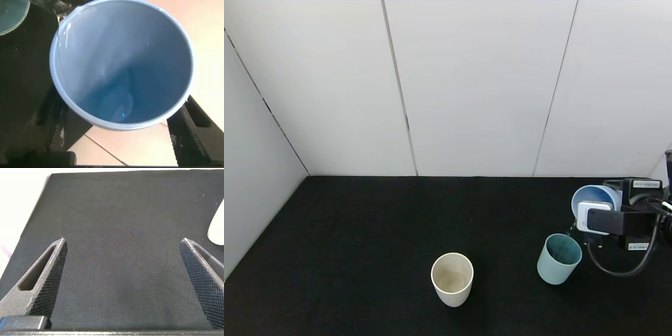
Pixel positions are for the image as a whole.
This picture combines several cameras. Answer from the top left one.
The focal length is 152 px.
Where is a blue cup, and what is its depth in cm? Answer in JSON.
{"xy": [122, 65], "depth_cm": 13.3}
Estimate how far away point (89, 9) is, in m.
0.09
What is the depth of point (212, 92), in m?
0.41
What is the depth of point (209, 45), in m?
0.40
